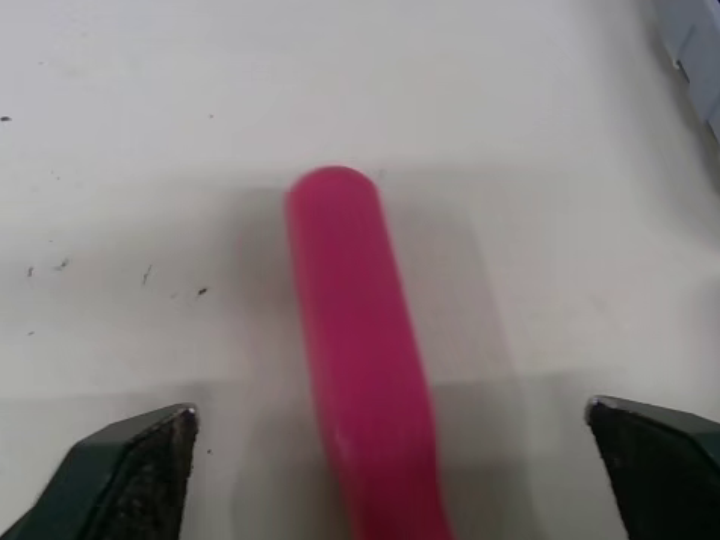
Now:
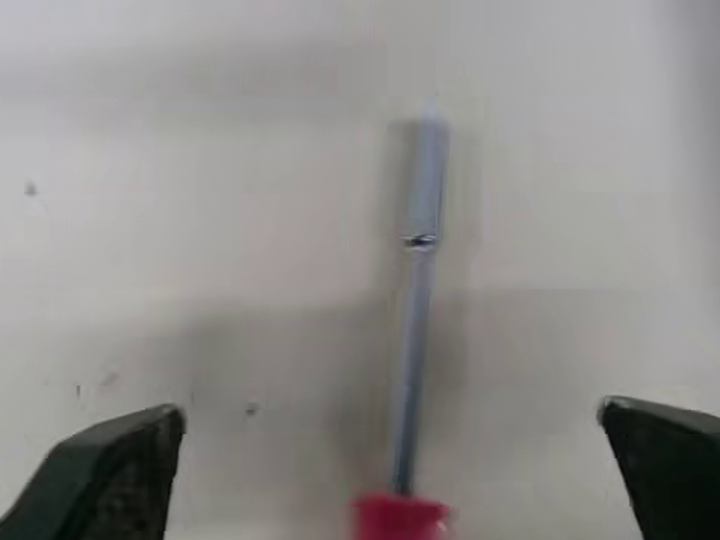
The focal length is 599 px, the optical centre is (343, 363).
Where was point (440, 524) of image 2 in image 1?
moved
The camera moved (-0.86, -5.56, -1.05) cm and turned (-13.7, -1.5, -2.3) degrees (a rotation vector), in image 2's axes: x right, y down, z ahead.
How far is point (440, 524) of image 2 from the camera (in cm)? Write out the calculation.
Same point in image 1: it moved, so can't triangulate
Depth by eye ≈ 11.1 cm
